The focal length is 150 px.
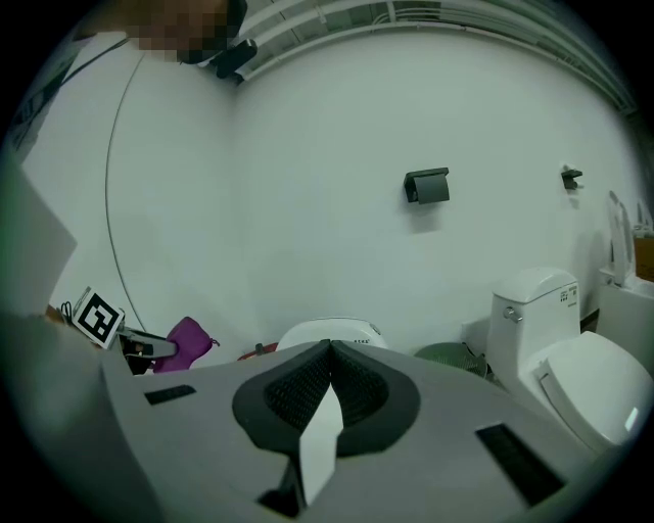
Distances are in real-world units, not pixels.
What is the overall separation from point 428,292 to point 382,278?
23.4 cm

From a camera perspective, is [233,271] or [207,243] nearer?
[207,243]

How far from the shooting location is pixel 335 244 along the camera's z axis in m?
0.771

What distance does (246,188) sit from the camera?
91.2 cm

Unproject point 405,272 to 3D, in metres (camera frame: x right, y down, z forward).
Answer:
(0.358, 0.036, 0.680)

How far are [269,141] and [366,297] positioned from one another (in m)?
1.142

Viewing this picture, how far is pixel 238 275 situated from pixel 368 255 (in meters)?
0.858

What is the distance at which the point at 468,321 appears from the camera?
594 millimetres

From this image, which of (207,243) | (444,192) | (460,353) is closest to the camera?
(444,192)

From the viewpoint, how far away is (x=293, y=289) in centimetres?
88.1

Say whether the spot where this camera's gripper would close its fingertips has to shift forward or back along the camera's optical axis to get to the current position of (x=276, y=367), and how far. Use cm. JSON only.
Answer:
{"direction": "back", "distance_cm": 3.7}

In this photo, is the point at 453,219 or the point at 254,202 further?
the point at 254,202

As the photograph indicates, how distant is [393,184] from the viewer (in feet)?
2.115

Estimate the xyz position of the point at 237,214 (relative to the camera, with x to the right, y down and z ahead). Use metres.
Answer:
(-0.639, -0.354, 0.960)

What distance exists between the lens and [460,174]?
0.535 m

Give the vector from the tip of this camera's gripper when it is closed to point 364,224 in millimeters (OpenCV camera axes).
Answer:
(176, -246, 608)

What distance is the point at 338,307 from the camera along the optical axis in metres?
0.806

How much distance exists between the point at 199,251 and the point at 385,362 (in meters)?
1.030

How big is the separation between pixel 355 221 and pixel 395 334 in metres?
0.614

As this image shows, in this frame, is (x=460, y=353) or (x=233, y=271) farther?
(x=233, y=271)

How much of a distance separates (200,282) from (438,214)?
1.278 metres

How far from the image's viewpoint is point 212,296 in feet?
2.546

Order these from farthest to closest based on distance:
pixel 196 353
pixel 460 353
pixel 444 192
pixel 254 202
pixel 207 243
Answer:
pixel 254 202
pixel 207 243
pixel 460 353
pixel 444 192
pixel 196 353

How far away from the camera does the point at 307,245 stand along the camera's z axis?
0.820m

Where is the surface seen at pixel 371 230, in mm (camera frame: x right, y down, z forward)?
(202, -162, 707)

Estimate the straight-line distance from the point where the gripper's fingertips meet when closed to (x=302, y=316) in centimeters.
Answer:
83.0

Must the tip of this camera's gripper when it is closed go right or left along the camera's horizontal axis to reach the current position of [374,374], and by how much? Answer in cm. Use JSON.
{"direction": "right", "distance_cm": 2.9}
